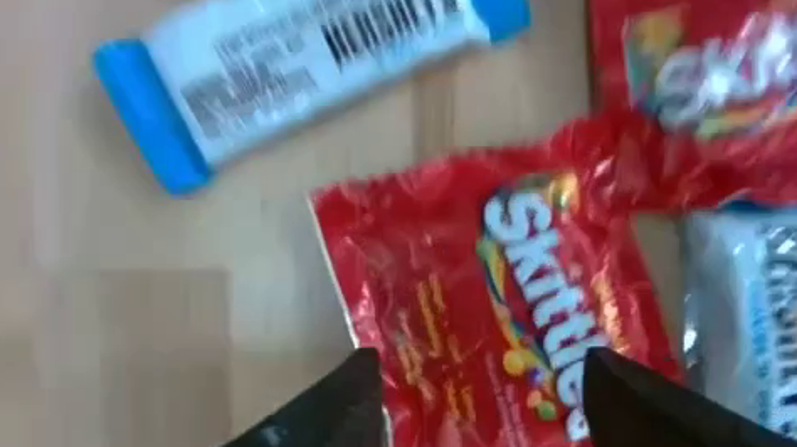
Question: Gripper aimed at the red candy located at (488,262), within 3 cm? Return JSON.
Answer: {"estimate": true}

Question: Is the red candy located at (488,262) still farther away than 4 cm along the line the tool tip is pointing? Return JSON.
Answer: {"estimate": false}

